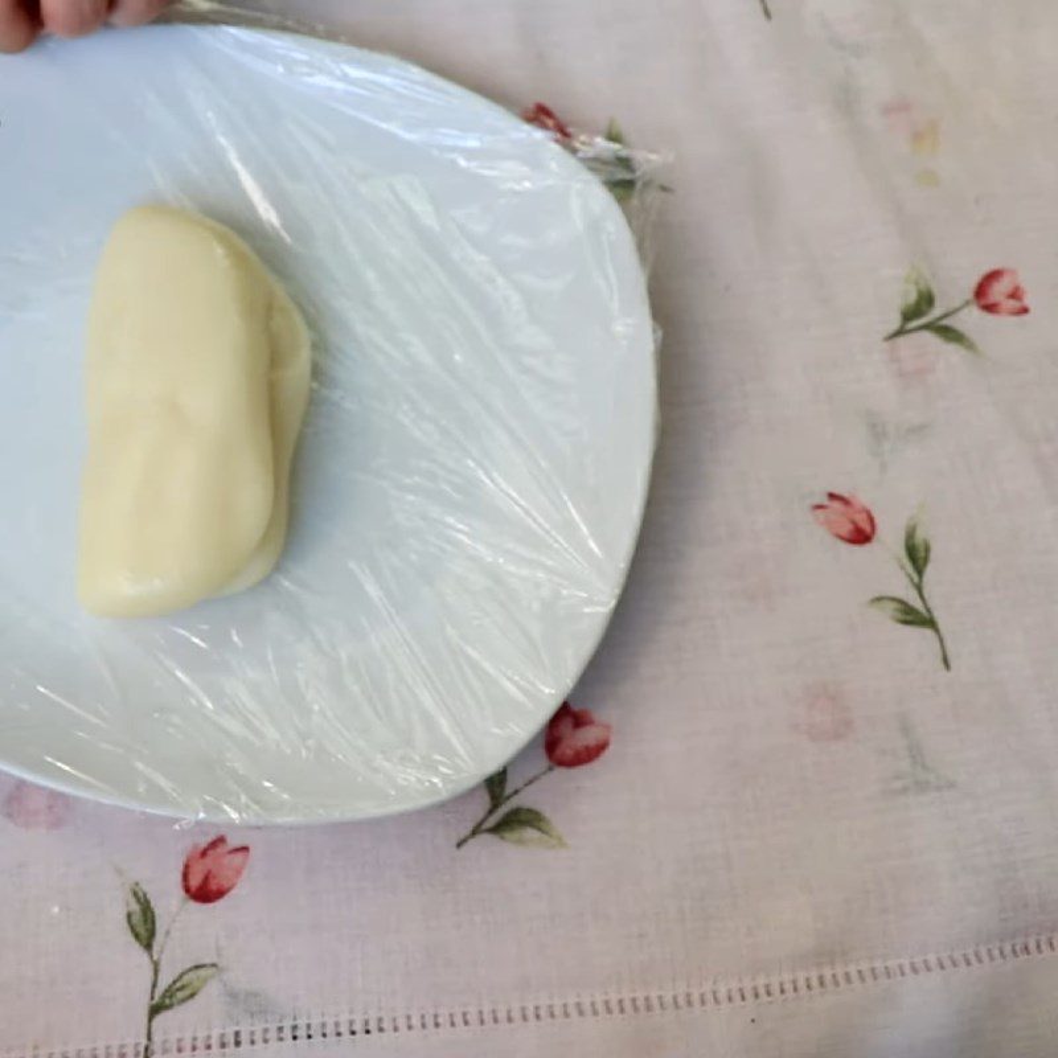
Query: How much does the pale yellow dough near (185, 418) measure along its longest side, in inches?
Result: 4.7 in
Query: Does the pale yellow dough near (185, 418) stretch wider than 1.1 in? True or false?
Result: True
